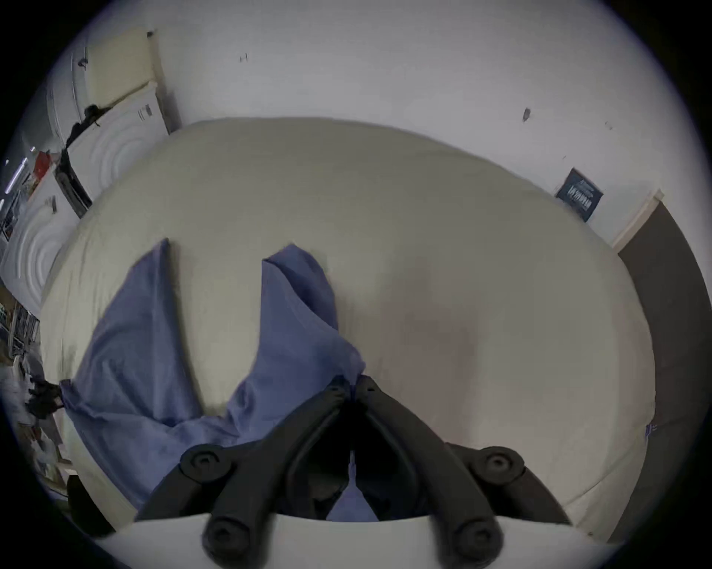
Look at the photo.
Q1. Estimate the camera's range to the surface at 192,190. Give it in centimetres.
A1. Around 30.4 centimetres.

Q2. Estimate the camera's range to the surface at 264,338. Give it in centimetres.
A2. Around 18.4 centimetres.

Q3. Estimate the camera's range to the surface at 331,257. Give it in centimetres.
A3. Around 23.6 centimetres.

